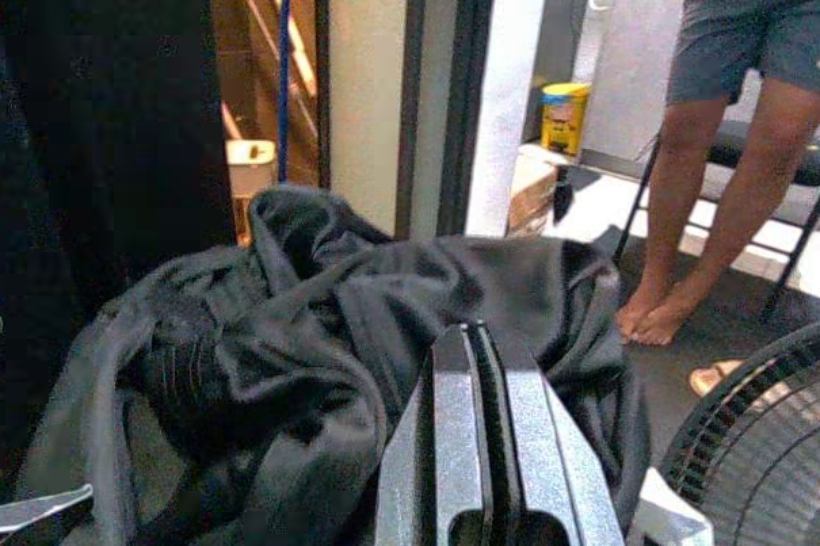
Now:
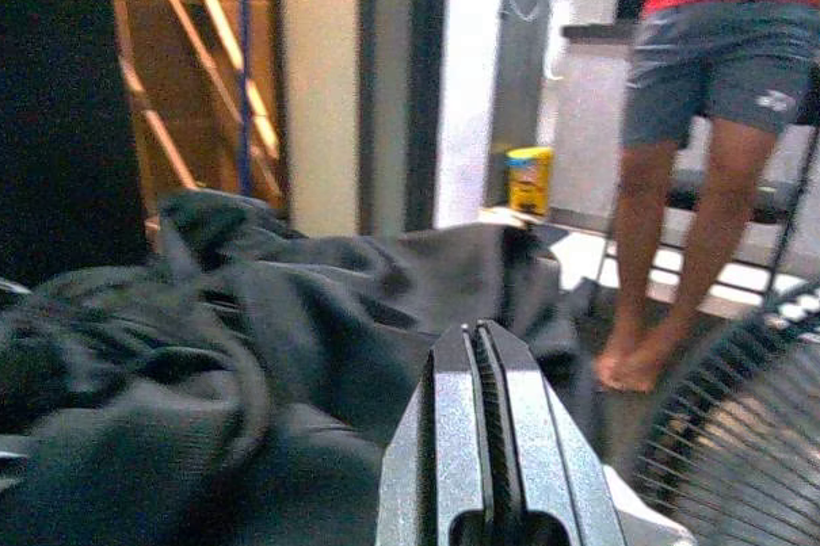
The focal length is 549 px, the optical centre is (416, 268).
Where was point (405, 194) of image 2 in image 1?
[445, 143]
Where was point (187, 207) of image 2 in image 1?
[275, 206]
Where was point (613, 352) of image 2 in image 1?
[637, 306]
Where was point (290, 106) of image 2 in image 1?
[333, 47]
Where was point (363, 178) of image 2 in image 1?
[405, 128]
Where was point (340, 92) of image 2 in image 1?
[386, 38]
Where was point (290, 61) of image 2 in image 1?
[334, 0]
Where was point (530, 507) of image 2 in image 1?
on the gripper
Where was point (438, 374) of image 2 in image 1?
on the gripper
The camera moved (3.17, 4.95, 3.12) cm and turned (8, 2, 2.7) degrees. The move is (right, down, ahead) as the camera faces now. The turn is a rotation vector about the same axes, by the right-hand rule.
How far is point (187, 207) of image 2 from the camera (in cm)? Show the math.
Match in image 1: (275, 206)
Lens distortion: small
With the camera's turn undone = (275, 206) rotated by (-8, -2, -2.7) degrees = (254, 290)
Shift in y = 290 - 207 = 83 px
Pixels from centre = 290 - 268 = 22 px
Depth = (focal length * move down - pixels from centre * move ahead) / shift = (549 * 4.95 - 22 * 3.12) / 83 = (2717.55 - 68.64) / 83 = 2648.91 / 83 = 31.9 cm
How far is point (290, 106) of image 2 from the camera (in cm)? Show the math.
Match in image 1: (333, 47)
Lens distortion: small
With the camera's turn undone = (333, 47) rotated by (-8, -2, -2.7) degrees = (309, 135)
Shift in y = 135 - 106 = 29 px
Pixels from centre = 135 - 268 = -133 px
Depth = (focal length * move down - pixels from centre * move ahead) / shift = (549 * 4.95 - (-133) * 3.12) / 29 = (2717.55 - (-414.96)) / 29 = 3132.51 / 29 = 108.0 cm
